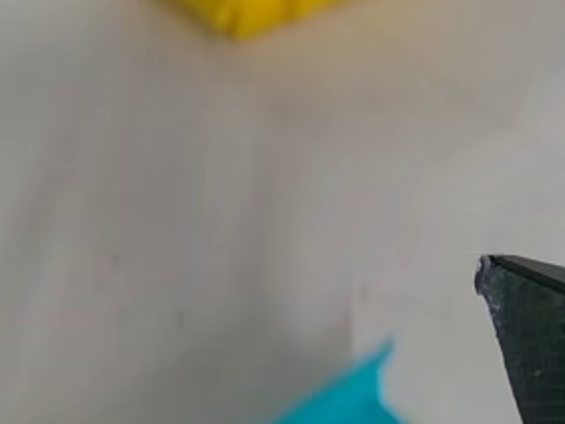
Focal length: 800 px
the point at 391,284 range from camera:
293 millimetres
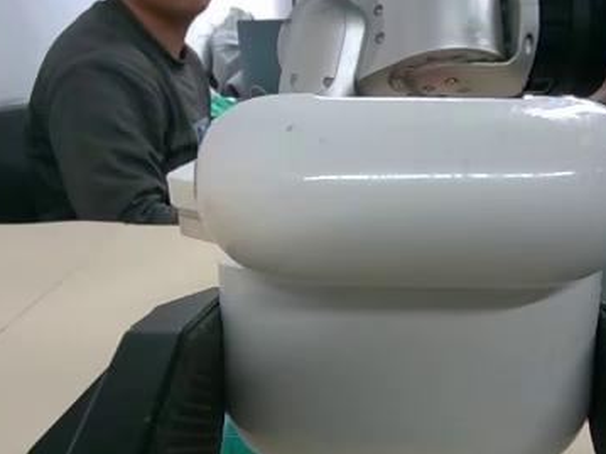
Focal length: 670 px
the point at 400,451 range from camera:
86 millimetres
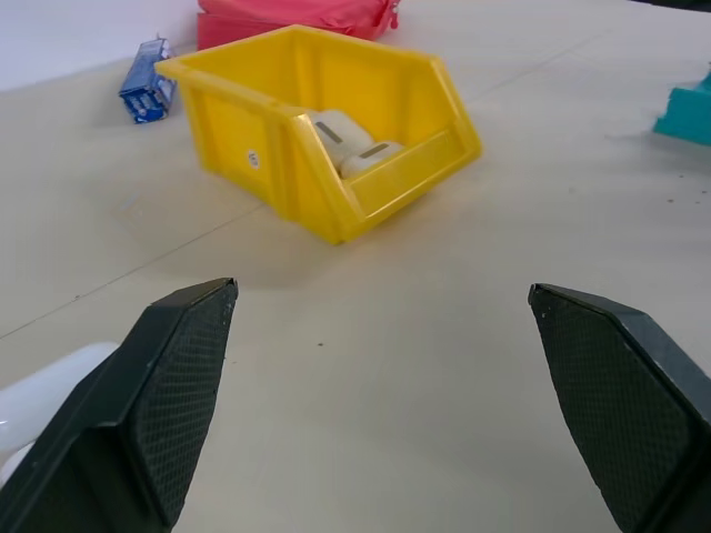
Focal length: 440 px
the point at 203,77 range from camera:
281 millimetres
